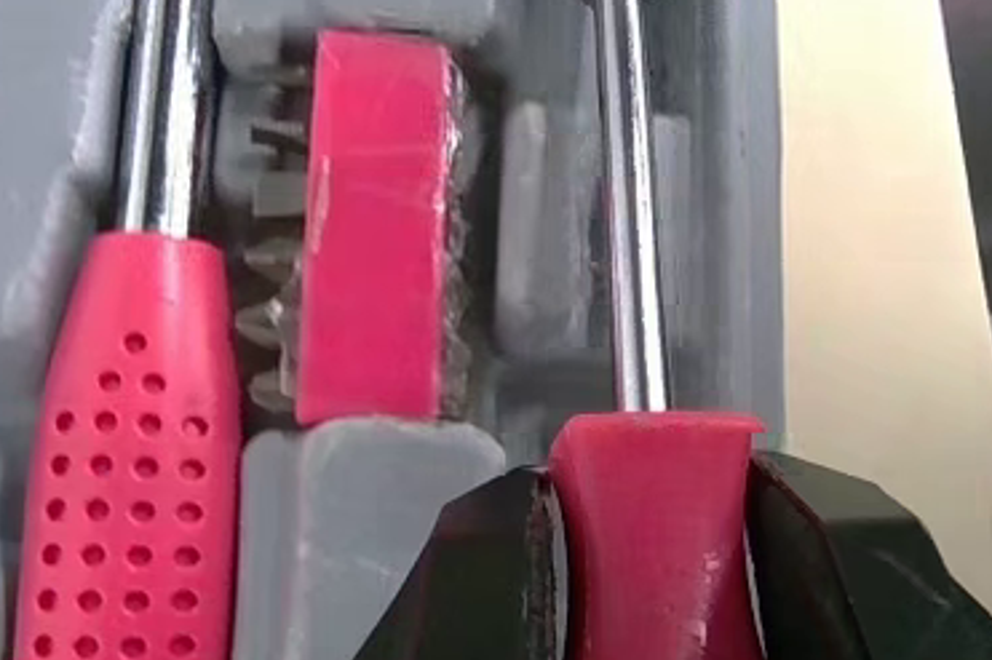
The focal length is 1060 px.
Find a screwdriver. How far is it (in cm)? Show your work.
Position in the image: (124, 618)
Edge pixels: (39, 428), (237, 440)
Size in pixels = √((237 − 39)² + (440 − 428)²) = 198 px
Real size ≈ 2.1 cm
Depth = focal length × real size / size in pixels = 1060 × 2.1 / 198 = 11.2 cm
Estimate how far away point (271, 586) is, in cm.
11.4
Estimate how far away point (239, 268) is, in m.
0.122
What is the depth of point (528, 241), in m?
0.123
